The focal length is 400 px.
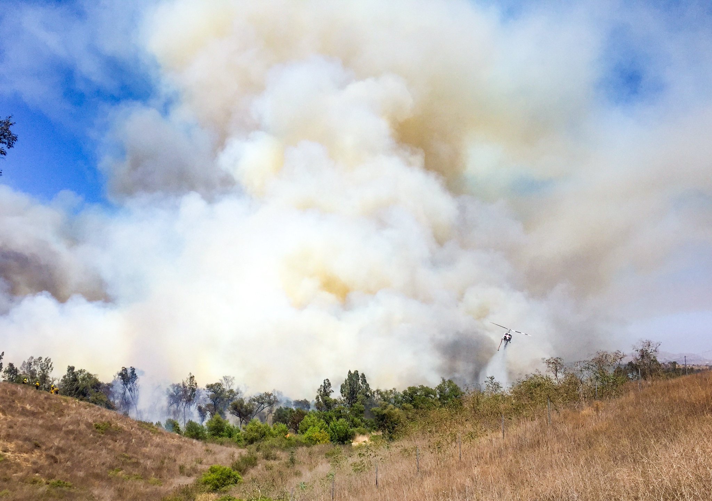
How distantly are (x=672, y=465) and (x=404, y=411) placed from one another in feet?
235

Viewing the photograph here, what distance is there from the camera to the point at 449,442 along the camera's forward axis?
83.7 ft

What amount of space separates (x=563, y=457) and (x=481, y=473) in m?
3.53

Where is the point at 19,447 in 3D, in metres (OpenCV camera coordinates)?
(-31.25, 18.33, 37.09)

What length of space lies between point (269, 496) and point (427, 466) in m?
11.4

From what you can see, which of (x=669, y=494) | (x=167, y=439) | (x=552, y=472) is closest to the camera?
(x=669, y=494)

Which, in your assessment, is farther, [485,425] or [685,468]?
[485,425]

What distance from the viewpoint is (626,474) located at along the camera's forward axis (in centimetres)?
1045

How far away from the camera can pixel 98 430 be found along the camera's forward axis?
51.8 metres

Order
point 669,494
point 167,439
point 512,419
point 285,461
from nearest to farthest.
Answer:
1. point 669,494
2. point 512,419
3. point 285,461
4. point 167,439

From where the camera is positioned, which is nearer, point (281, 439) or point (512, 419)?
point (512, 419)

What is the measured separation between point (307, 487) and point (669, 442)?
21029 mm

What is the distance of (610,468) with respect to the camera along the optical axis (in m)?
11.8

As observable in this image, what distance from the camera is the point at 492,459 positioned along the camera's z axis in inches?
734

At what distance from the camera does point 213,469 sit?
37.8 metres

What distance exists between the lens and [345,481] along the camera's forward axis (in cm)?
2602

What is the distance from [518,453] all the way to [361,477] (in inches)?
456

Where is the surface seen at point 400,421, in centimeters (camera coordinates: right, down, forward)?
(567, 2177, 5066)

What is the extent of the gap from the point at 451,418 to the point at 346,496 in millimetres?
11975

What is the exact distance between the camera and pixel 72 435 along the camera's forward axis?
151 feet

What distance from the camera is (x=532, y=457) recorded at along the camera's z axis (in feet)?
52.7

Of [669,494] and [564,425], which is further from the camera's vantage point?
[564,425]

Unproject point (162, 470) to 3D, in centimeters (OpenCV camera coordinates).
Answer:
(-2226, 2533, 4597)
